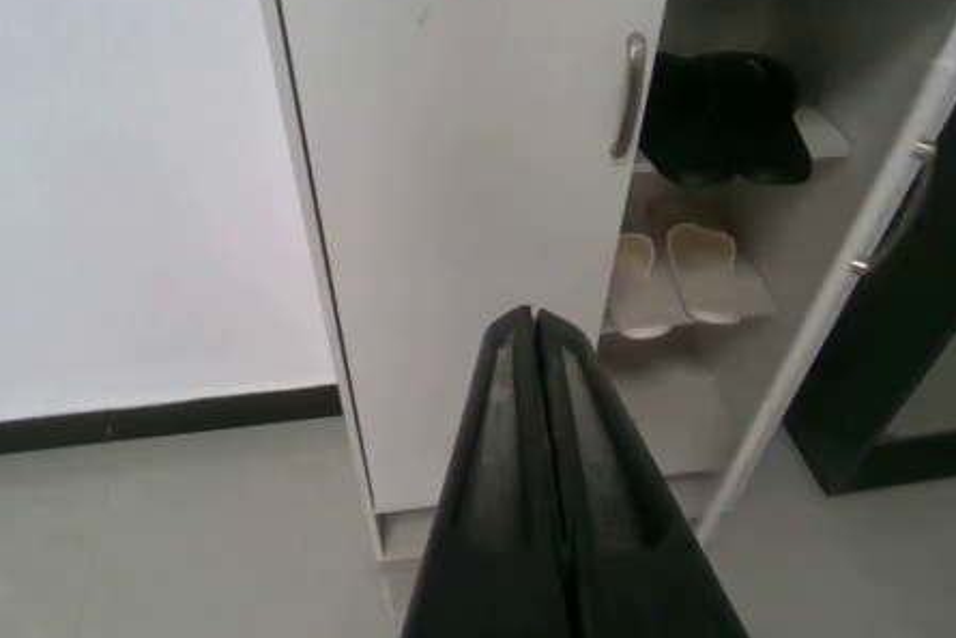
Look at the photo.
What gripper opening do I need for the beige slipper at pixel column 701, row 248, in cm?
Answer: The real width of the beige slipper at pixel column 701, row 248 is roughly 8.5 centimetres.
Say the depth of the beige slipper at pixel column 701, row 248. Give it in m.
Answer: The distance between the lens and the beige slipper at pixel column 701, row 248 is 0.970 metres.
